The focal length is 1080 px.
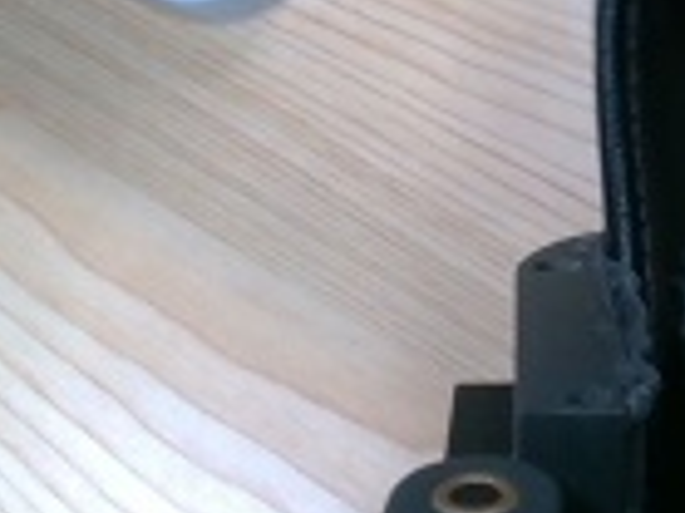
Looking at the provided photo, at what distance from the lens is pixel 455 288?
0.634 feet

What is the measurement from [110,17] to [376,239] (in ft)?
0.266

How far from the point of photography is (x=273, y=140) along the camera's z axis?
216 millimetres

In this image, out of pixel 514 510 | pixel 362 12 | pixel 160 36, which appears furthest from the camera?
pixel 160 36

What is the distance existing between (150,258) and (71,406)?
0.115 ft

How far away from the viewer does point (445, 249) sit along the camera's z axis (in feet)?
0.640

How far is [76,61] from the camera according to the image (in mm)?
243

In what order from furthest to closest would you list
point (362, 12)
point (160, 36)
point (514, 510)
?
1. point (160, 36)
2. point (362, 12)
3. point (514, 510)

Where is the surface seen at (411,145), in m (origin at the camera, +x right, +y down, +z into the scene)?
(0.014, -0.021, 0.201)

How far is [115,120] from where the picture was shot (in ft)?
0.775

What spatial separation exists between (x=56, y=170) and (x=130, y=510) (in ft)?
0.240

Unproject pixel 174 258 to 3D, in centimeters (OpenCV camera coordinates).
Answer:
(-3.2, 0.1, 22.5)

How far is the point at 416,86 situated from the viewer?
0.202 m

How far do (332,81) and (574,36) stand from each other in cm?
4.9

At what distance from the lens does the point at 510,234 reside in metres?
0.189

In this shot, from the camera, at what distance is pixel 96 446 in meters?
0.230

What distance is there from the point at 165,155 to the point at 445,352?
0.245 feet

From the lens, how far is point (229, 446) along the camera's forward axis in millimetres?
214

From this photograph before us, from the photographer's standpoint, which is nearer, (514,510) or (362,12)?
(514,510)

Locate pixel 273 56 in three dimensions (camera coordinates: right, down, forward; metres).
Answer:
(-0.012, -0.039, 0.218)

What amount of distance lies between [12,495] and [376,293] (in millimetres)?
94
